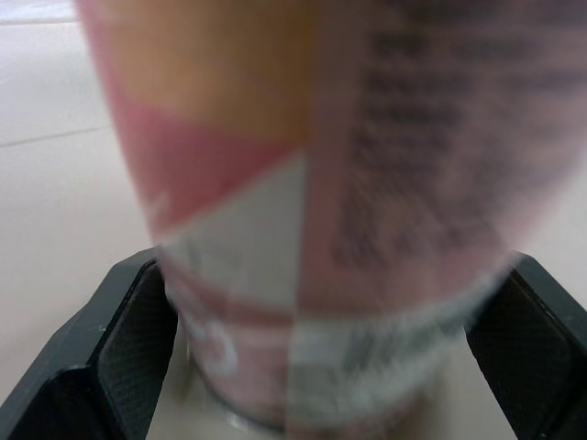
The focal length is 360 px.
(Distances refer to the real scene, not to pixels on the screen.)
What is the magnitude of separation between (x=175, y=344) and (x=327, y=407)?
3.9cm

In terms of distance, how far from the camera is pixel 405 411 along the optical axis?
7.2 centimetres

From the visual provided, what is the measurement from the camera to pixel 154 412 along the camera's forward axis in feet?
0.231

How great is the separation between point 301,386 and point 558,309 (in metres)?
0.047

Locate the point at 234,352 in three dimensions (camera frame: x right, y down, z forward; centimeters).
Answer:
(-1.2, 2.7, 7.2)

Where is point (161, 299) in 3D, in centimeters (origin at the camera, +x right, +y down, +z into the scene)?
(-2.8, 1.6, 7.5)

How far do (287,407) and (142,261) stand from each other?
1.59 inches

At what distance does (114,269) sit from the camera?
7.2cm

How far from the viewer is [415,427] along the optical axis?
7.0cm

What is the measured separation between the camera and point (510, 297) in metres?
0.071

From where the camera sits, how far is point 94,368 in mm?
56

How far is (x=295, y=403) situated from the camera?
65 mm

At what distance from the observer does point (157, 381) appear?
0.072 m

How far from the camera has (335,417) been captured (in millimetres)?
66

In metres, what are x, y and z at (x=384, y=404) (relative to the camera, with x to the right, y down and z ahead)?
(0.017, 0.036, 0.070)
